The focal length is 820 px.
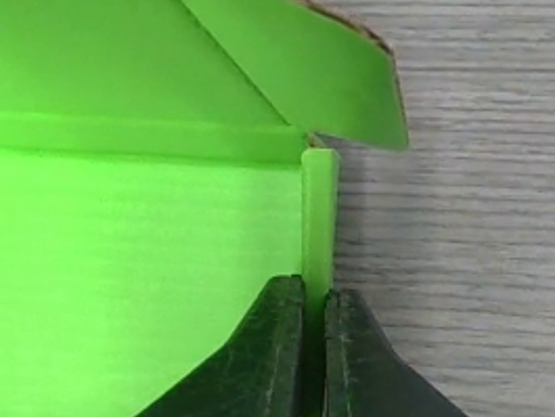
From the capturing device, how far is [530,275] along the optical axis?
0.163 meters

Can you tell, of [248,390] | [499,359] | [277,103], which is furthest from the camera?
[499,359]

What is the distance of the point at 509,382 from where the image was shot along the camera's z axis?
0.538ft

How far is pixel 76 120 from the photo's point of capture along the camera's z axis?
0.525 ft

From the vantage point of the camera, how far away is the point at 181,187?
175 mm

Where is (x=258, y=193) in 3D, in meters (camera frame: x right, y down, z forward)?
(-0.004, -0.003, 0.171)

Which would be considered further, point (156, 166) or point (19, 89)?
point (156, 166)

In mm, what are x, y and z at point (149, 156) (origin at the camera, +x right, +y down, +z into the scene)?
(-27, -11, 176)

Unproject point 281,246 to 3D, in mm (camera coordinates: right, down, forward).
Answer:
(1, 8, 170)

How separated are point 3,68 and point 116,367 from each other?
0.071 meters

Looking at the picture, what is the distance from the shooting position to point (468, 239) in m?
0.166

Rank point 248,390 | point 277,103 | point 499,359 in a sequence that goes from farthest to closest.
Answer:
point 499,359 > point 277,103 > point 248,390

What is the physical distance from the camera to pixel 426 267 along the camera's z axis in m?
0.168

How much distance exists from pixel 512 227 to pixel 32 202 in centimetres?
10.2

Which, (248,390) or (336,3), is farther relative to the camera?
(336,3)

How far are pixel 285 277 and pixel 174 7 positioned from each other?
0.060m

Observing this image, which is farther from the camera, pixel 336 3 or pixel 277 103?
pixel 336 3

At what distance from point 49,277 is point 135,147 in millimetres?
35

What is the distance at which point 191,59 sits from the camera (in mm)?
125

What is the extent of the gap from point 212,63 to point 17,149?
0.242 ft

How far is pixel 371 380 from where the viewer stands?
0.098m

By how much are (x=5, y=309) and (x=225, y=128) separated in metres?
0.067

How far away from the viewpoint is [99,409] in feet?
0.587
